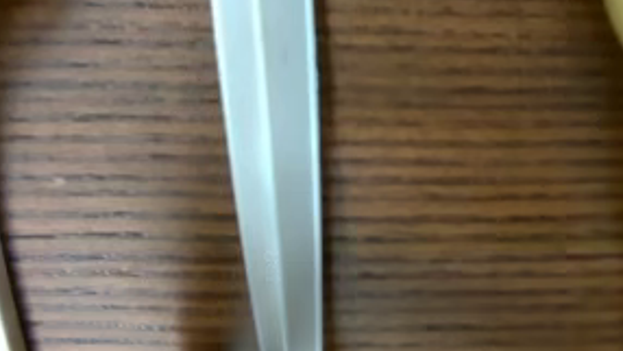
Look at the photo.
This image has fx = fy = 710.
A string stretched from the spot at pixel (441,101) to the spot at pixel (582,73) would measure 1.8 centimetres.
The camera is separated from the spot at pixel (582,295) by 9.5 centimetres.
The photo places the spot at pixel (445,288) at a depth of 9.6 centimetres.
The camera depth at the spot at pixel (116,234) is 9.7 centimetres.
